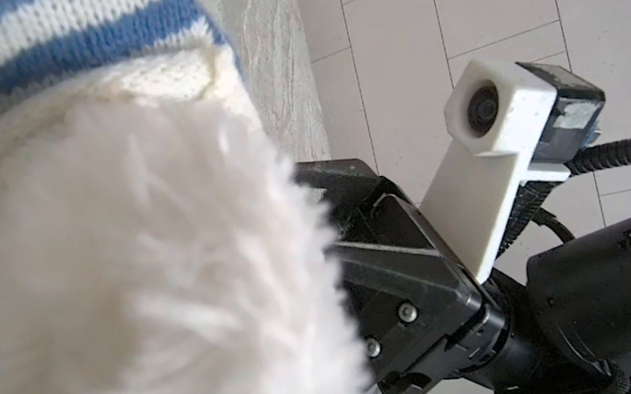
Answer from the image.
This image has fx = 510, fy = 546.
Input: point 487,263 further from lens than point 269,109
1) No 2) Yes
Output: 1)
Input: Does point 567,380 lie beyond 10 cm of the camera?
1) No 2) Yes
Output: 2)
Input: Tell me the distance between point 175,46 and point 487,263.
1) 16.7 cm 2) 10.0 cm 3) 28.0 cm
Output: 1)
Input: What's the depth of point 329,51 in this frame?
1) 119.7 cm 2) 82.7 cm
Output: 2)
Input: Check if point 305,123 is closer to camera than point 175,46.
1) Yes 2) No
Output: 2)
Input: Tell me if point 549,109 is nearer to the camera than 12 cm.
1) Yes 2) No
Output: 2)
